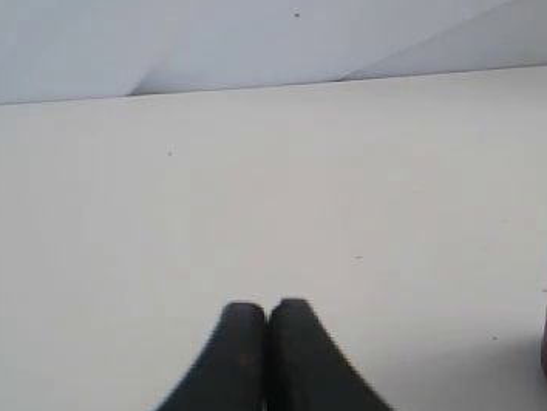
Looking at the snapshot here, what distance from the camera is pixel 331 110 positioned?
25.58 inches

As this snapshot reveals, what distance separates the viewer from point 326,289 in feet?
1.432

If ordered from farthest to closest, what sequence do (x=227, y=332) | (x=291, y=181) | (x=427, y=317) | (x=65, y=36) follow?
1. (x=65, y=36)
2. (x=291, y=181)
3. (x=427, y=317)
4. (x=227, y=332)

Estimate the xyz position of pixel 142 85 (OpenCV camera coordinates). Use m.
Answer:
(-0.121, -0.111, 0.698)

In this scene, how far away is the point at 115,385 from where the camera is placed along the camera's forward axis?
1.248ft

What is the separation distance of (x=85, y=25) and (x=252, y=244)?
0.984 ft

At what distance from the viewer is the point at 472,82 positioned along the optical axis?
69.0cm

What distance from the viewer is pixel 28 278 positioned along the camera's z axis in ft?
1.513

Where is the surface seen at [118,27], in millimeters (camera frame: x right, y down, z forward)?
(-137, -158, 666)

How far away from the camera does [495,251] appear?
18.15 inches

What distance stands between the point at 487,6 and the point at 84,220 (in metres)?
0.414

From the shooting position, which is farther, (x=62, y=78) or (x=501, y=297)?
(x=62, y=78)

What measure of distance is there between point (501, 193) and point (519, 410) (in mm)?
200

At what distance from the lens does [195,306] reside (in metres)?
0.429

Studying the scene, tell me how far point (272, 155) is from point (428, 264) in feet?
0.583

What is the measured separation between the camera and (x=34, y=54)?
675 mm

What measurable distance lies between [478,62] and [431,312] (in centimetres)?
37.9

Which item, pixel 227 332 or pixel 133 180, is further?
pixel 133 180

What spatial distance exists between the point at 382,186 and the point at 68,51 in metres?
0.320

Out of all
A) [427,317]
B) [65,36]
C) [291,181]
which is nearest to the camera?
[427,317]

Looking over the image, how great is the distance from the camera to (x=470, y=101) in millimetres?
656

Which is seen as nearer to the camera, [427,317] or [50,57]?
[427,317]

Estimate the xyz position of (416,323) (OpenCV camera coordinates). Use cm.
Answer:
(7.6, 6.3, 40.8)
